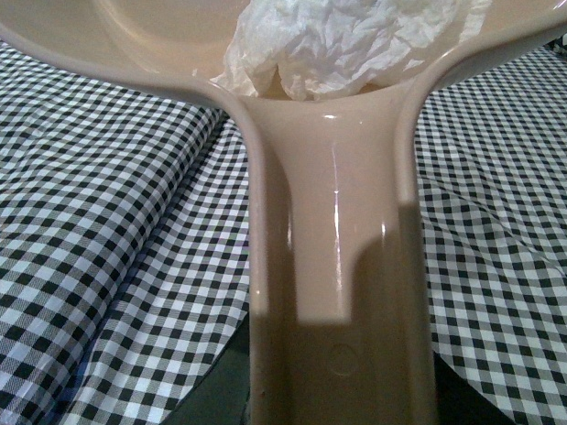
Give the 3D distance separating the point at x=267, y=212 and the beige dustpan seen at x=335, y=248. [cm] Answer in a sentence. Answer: The Euclidean distance from the point at x=267, y=212 to the beige dustpan seen at x=335, y=248 measures 2.0 cm.
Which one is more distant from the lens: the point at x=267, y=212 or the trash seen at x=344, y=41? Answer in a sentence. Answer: Of the point at x=267, y=212 and the trash seen at x=344, y=41, the camera is farther from the trash seen at x=344, y=41.
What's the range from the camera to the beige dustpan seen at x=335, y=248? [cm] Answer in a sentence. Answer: Relative to the camera, the beige dustpan seen at x=335, y=248 sits at a depth of 8.2 cm.
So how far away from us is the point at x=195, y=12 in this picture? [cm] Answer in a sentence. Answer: From the viewpoint of this photo, the point at x=195, y=12 is 16.0 cm away.
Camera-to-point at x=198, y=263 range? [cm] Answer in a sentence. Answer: From the lens, the point at x=198, y=263 is about 42.3 cm away.
